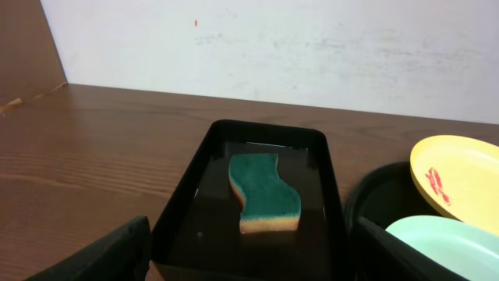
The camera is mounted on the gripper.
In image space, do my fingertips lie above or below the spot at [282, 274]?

The fingertips appear above the spot at [282, 274] in the image.

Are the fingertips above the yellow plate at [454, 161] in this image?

No.

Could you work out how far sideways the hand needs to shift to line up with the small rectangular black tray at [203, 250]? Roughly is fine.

Maybe 5 centimeters to the left.

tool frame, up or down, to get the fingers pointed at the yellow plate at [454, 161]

Move the gripper down.

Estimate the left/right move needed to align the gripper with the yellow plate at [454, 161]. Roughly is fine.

Looks like 31 centimeters to the right.

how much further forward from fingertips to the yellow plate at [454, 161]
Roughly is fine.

26 centimeters along the approach axis.

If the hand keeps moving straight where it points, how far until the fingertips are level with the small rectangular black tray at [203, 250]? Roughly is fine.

Around 12 centimeters to go.

